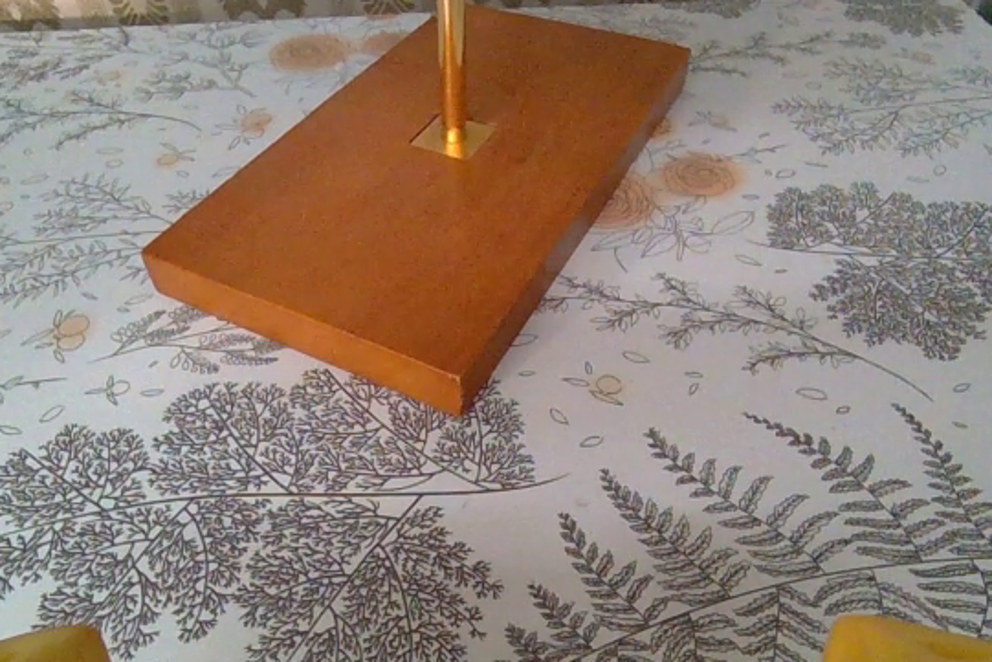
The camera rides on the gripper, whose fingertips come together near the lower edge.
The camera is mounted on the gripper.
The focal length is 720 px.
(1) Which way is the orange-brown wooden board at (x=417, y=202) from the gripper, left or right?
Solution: Left
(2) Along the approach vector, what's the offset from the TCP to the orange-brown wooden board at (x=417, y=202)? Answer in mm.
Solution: 180 mm
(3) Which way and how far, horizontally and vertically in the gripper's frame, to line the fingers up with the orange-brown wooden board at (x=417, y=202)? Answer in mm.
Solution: Left: 14 mm / up: 24 mm
